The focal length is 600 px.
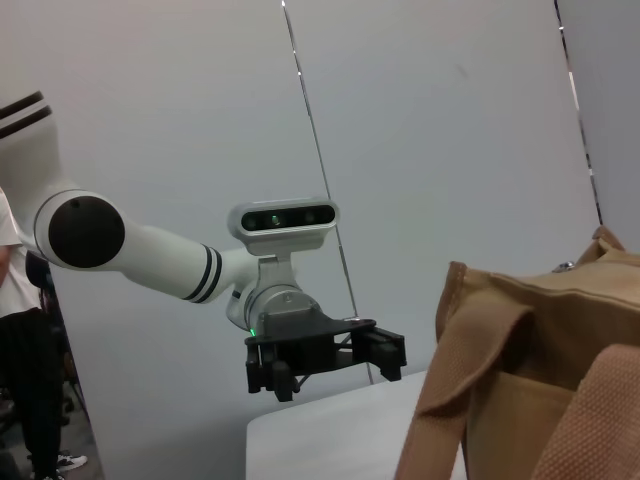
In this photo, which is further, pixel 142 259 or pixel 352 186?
pixel 352 186

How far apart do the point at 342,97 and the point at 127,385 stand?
1.730 feet

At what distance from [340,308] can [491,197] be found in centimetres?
29.3

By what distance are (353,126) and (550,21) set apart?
0.348 meters

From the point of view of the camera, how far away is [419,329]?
942 mm

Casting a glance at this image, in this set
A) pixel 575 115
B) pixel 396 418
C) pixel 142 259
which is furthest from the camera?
pixel 575 115

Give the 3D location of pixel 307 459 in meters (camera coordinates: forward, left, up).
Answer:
(0.746, 0.024, -0.267)

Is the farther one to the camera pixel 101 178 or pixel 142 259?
pixel 101 178

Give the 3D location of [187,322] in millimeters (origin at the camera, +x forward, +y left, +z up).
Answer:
(894, 205, -119)

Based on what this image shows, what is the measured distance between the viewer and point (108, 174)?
0.858 meters

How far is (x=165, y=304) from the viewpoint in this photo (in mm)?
887

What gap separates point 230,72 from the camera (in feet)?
2.869

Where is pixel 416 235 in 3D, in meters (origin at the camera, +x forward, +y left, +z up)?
(0.933, -0.138, 0.009)

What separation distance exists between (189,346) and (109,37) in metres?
0.451

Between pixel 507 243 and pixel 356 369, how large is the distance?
0.308 meters

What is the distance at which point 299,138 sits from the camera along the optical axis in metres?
0.897

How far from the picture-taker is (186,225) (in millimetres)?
878

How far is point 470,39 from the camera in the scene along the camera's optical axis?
3.036ft

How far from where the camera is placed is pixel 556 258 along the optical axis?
966 millimetres

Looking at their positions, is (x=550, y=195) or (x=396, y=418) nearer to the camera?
(x=396, y=418)

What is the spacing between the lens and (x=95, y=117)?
850mm

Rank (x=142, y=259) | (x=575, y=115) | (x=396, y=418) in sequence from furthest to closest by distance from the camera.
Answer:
(x=575, y=115) > (x=396, y=418) > (x=142, y=259)

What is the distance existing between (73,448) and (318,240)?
2233 mm
